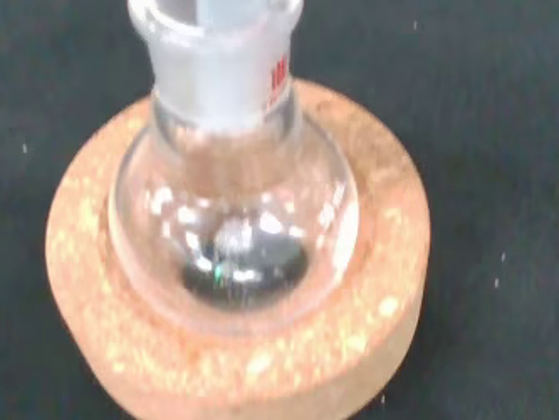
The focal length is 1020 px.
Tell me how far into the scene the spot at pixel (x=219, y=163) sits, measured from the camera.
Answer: Somewhere near 18.1 cm.
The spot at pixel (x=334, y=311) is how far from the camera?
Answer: It's about 19.4 cm away.
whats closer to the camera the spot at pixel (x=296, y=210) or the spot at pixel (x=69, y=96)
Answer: The nearer one is the spot at pixel (x=296, y=210).
